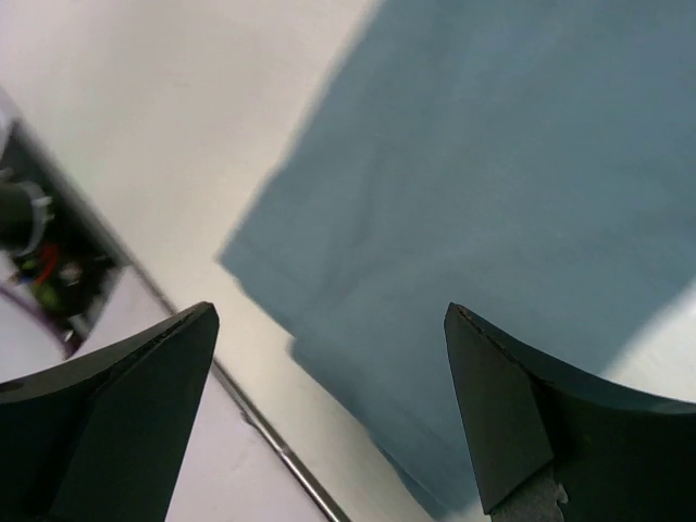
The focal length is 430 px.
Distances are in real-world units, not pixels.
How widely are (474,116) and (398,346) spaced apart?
0.421 ft

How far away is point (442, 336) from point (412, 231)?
5.9 centimetres

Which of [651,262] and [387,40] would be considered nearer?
[651,262]

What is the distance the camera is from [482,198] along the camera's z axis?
8.55 inches

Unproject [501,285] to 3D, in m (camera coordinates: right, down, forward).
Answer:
(0.076, 0.009, 0.211)

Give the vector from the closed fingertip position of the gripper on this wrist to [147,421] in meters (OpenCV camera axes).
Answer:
(-0.041, 0.019, -0.051)

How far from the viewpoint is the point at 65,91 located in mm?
390

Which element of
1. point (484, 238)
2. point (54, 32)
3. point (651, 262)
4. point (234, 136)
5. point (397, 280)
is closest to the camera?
point (651, 262)

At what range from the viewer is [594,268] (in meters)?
0.19

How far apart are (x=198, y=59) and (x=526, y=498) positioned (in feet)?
1.11

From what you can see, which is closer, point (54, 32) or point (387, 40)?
point (387, 40)

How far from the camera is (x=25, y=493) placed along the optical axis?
65 millimetres

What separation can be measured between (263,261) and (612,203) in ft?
0.65

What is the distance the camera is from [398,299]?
0.24m

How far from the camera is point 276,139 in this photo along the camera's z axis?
278mm

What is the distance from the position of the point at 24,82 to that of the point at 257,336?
38.1cm

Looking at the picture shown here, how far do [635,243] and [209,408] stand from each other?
10.67 inches

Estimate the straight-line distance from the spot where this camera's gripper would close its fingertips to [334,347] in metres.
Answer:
0.11

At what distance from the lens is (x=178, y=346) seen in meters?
0.12

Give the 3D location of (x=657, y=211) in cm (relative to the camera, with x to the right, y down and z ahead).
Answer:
(13.4, -2.4, 18.3)

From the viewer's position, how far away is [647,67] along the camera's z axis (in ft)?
0.61

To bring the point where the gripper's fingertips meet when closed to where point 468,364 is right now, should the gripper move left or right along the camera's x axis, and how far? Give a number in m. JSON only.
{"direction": "right", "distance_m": 0.041}

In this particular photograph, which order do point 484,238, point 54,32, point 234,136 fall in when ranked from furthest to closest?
1. point 54,32
2. point 234,136
3. point 484,238

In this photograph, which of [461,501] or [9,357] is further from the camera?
[9,357]

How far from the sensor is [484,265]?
0.707 ft

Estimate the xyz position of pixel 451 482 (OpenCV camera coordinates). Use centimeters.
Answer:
(5.4, 11.1, 21.9)

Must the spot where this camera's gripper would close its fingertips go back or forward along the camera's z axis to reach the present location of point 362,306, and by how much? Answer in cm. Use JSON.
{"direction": "forward", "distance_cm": 9.6}
